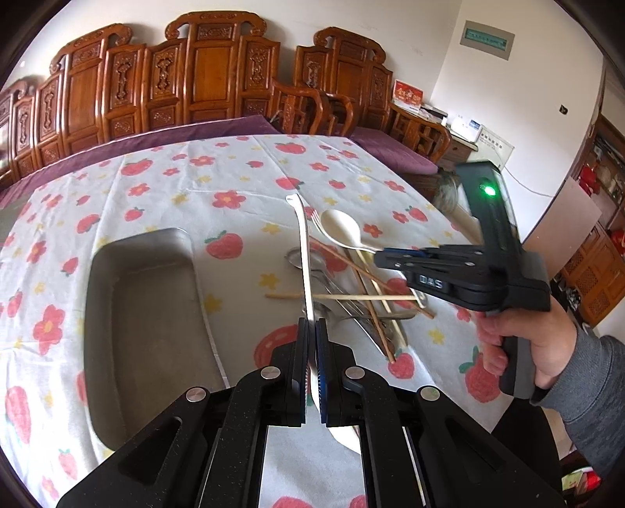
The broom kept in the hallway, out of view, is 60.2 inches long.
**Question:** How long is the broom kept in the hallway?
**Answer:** 60.2 inches

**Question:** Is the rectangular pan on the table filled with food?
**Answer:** No, it's empty.

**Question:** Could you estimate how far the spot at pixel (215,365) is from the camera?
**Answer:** Approx. 19.5 cm

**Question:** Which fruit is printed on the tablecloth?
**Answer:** Strawberry

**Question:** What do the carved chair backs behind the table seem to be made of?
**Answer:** They seem to be made of wood.

